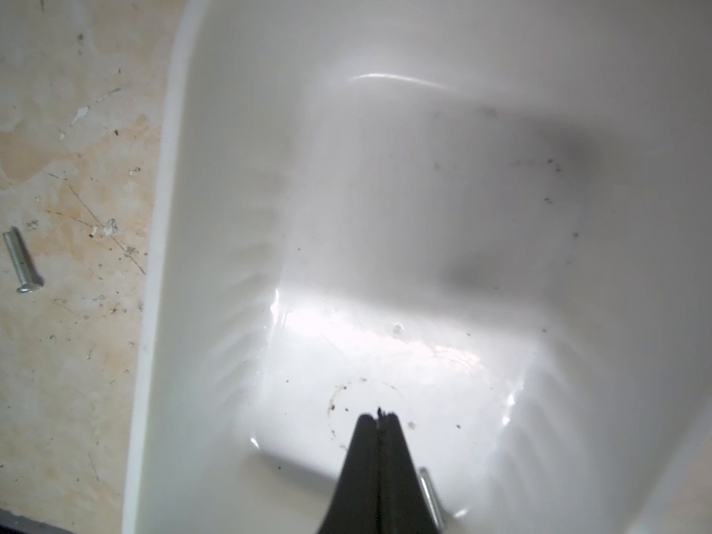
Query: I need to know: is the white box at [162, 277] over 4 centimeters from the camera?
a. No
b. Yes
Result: b
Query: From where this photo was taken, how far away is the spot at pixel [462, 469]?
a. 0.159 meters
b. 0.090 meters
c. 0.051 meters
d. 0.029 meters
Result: a
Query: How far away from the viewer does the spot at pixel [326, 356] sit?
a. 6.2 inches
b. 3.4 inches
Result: a
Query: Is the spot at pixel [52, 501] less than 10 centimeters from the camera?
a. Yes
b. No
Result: b
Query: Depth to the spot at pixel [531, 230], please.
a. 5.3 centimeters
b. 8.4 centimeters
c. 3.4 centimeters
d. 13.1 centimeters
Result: d
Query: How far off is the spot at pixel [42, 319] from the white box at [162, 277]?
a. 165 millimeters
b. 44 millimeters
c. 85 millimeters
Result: a
